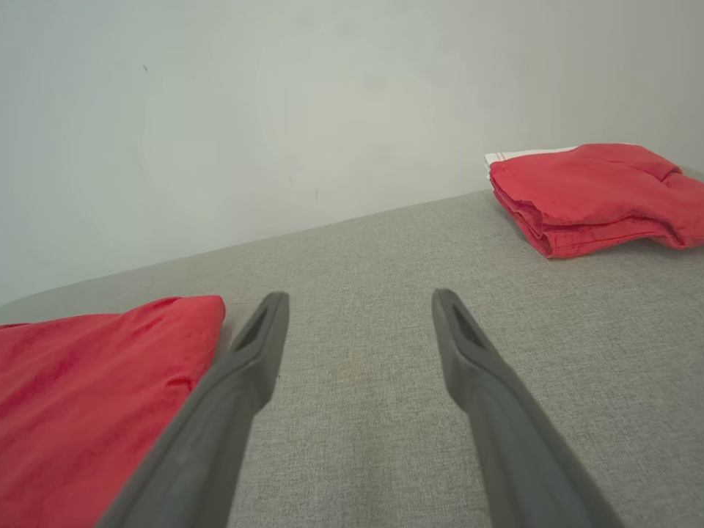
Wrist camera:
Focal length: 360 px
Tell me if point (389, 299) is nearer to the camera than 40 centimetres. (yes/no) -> yes
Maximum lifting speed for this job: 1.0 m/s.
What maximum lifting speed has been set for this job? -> The maximum lifting speed is set to 1.0 m/s.
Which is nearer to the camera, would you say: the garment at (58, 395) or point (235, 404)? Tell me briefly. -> Point (235, 404), by the look of it.
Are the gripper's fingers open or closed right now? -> The gripper is open, with a clear gap between its two fingers.
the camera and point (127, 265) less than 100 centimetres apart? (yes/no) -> yes
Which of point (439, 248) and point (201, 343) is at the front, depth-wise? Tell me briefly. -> Point (201, 343) sits closer.
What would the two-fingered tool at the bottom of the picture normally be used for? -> It is a gripper, normally used for grasping and moving objects.
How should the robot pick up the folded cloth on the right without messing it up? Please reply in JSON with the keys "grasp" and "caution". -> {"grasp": "pinch all the folded layers together at an edge", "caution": "lift slowly and keep it level so the layers don't unfold"}
